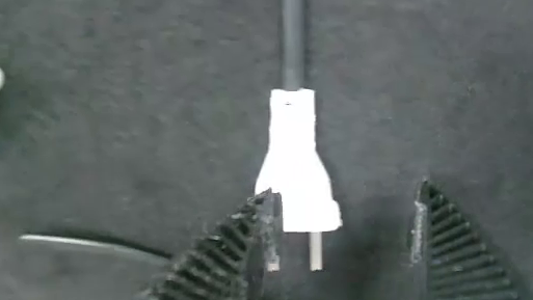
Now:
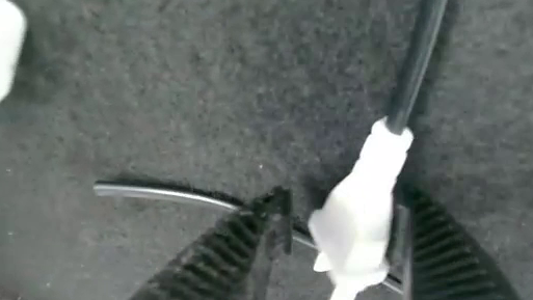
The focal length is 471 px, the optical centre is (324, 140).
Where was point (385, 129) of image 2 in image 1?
moved
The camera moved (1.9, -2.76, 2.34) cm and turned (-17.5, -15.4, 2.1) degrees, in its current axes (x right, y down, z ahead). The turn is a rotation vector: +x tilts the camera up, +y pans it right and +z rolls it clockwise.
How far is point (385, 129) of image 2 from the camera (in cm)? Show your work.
Match in image 1: it moved, so can't triangulate
Estimated depth ≈ 10.8 cm
